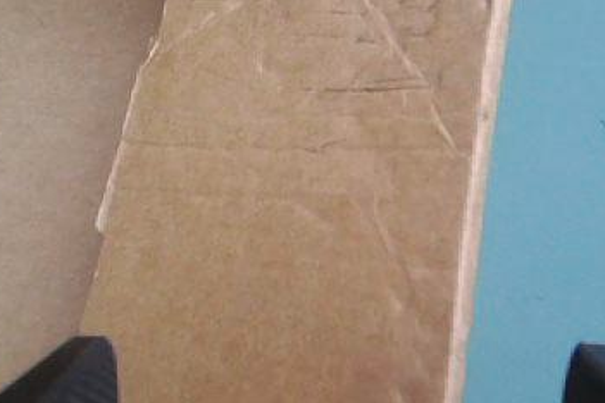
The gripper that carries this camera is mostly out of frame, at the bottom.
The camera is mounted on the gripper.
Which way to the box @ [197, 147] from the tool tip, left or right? left
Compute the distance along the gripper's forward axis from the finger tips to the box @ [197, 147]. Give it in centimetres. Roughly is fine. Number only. 8
